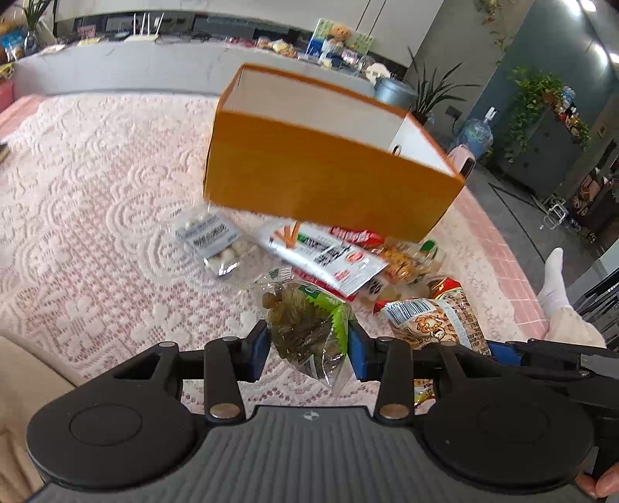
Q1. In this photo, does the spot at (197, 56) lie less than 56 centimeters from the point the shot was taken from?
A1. nope

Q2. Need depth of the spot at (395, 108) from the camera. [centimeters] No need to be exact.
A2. Along the camera's viewing axis, the spot at (395, 108) is 43 centimeters out.

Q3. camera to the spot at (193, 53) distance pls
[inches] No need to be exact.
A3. The spot at (193, 53) has a depth from the camera of 48 inches.

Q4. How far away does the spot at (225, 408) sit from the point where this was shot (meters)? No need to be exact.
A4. From where the picture was taken, the spot at (225, 408) is about 0.06 meters away.

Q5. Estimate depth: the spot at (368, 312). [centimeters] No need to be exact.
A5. The spot at (368, 312) sits 29 centimeters from the camera.

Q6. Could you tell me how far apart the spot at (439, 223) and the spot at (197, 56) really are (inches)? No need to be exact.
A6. The estimated distance from the spot at (197, 56) to the spot at (439, 223) is 62 inches.

